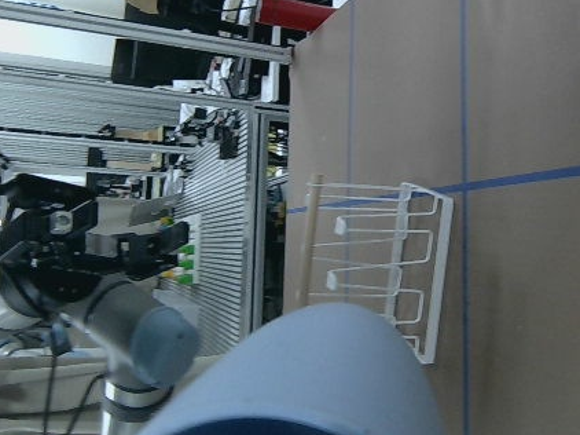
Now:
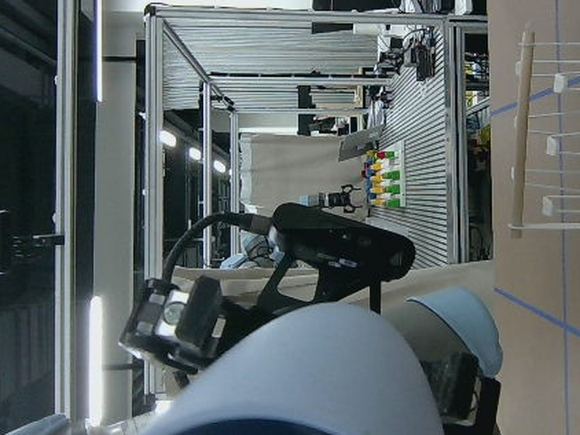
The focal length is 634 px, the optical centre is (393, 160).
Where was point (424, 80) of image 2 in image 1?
[225, 159]
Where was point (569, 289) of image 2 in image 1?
hidden
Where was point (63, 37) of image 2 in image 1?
out of view
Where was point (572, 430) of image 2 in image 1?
out of view
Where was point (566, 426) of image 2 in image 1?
out of view
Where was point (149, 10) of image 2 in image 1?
out of view
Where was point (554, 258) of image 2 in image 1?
hidden
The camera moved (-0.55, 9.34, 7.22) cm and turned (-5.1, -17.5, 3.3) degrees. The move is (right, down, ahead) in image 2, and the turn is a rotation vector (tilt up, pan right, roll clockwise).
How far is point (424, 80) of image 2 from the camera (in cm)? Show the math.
Match in image 1: (225, 159)
Lens distortion: small
Without the rotation = (225, 159) rotated by (5.1, 17.5, -3.3) degrees = (421, 107)
Parallax in y = 107 - 80 = 27 px
Pixels from centre = 107 - 160 = -53 px
Depth = (focal length * move down - pixels from centre * move ahead) / parallax = (634 * 9.34 - (-53) * 7.22) / 27 = (5921.56 - (-382.66)) / 27 = 6304.22 / 27 = 233.5 cm
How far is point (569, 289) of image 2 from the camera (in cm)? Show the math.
Match in image 1: hidden, so can't triangulate
Depth by eye ~ 104.7 cm
